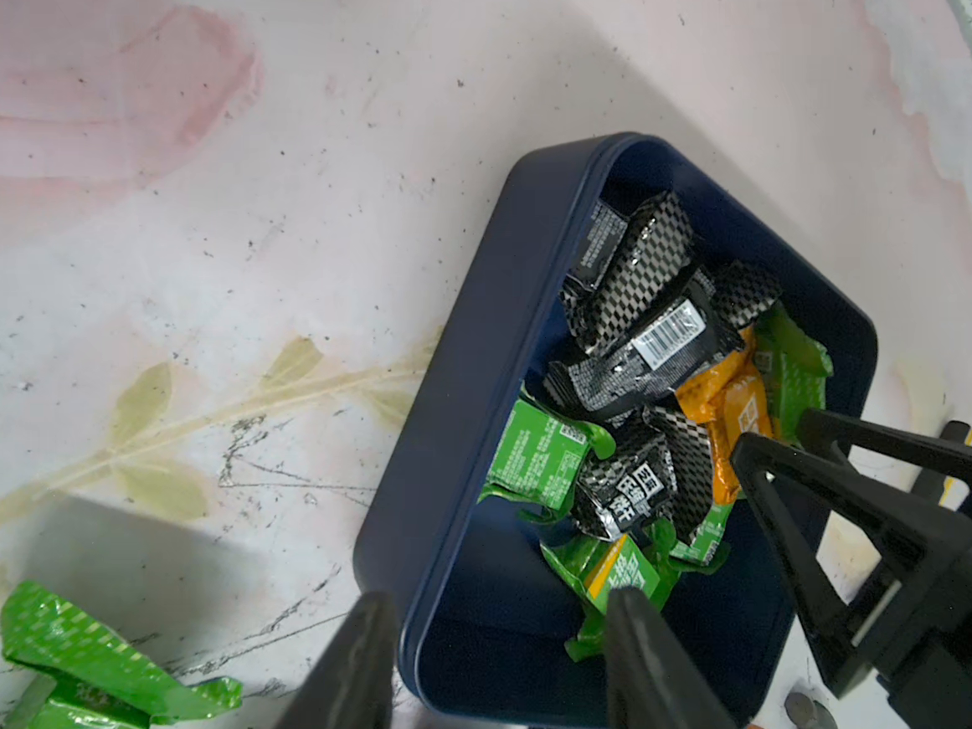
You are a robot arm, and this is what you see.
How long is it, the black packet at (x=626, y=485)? About 0.053 m
